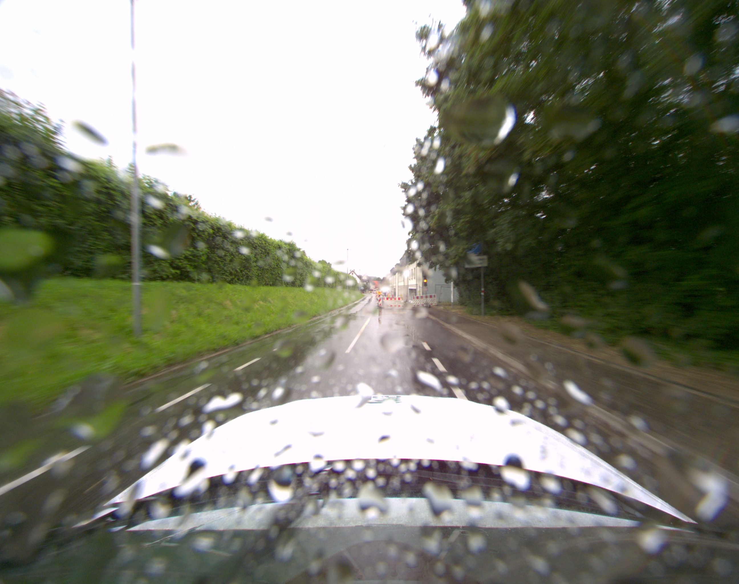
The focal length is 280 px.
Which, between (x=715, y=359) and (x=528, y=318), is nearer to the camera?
(x=715, y=359)

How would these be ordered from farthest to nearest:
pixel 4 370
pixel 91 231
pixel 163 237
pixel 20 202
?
1. pixel 163 237
2. pixel 91 231
3. pixel 20 202
4. pixel 4 370

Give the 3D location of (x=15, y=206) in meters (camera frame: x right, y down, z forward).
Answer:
(-8.28, -1.92, 6.38)

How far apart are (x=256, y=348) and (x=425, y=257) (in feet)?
55.0

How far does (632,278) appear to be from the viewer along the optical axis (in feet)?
19.2

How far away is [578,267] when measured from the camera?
715 centimetres

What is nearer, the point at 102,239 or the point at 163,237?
the point at 102,239

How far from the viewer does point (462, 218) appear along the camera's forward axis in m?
8.15

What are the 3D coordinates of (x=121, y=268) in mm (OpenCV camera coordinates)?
(-8304, -715, 9068)

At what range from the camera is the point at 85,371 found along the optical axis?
4454 mm

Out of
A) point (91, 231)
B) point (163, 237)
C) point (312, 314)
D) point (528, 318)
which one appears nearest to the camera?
point (91, 231)

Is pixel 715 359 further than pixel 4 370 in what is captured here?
Yes

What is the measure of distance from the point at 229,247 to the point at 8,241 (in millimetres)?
8942

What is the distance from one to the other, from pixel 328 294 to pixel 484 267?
61.9 feet

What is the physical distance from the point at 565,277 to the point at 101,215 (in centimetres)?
1460

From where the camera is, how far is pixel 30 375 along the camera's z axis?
4044mm

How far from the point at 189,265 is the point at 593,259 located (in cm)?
1473

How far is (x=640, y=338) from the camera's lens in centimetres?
590

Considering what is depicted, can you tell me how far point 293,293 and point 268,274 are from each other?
2441 mm

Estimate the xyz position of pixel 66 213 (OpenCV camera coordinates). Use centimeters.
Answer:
(-822, -202, 737)

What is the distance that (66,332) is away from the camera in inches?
199

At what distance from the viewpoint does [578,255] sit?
21.9ft

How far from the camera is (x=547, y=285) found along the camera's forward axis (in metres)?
9.50
